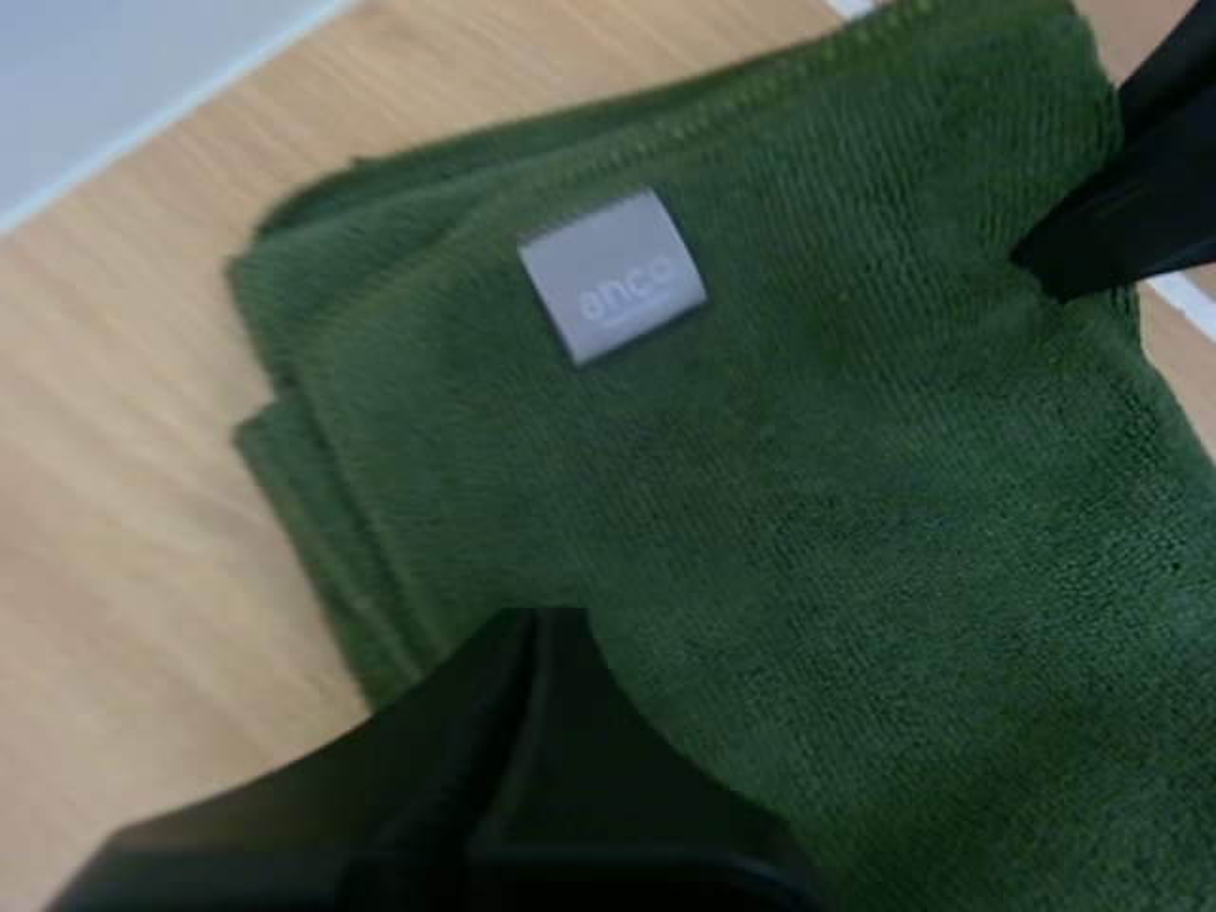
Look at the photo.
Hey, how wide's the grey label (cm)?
approximately 3.2 cm
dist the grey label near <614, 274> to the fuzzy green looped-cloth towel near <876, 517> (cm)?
approximately 7.6 cm
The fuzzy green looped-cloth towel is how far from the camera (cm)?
approximately 15.8 cm
